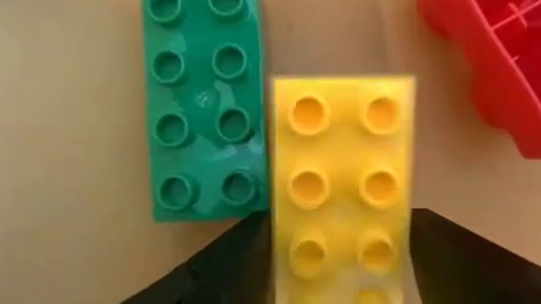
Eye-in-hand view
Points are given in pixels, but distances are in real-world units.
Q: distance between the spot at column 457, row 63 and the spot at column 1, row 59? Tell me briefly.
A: Estimated: 146 millimetres.
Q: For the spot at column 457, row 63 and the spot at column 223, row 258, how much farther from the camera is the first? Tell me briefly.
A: Around 50 millimetres deeper.
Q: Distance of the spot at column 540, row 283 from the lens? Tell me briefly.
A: Close to 62 millimetres.
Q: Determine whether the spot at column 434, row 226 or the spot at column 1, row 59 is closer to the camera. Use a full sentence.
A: It looks like the spot at column 434, row 226 is nearer.
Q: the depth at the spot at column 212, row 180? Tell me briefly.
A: 111 millimetres or so.
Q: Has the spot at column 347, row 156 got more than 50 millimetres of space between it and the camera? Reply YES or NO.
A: YES.
